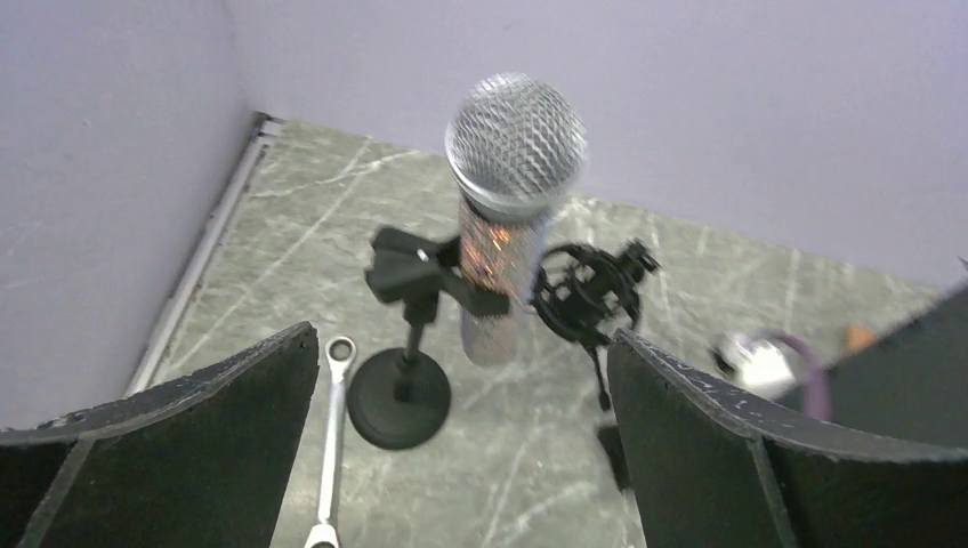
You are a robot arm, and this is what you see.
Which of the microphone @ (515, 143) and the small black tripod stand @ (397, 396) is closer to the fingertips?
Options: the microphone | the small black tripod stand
the microphone
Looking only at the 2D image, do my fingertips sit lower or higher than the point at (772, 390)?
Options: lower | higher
higher
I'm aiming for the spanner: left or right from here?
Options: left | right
left
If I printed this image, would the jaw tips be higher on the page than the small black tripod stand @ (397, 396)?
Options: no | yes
yes
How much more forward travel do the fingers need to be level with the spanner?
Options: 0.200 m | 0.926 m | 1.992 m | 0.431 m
0.200 m
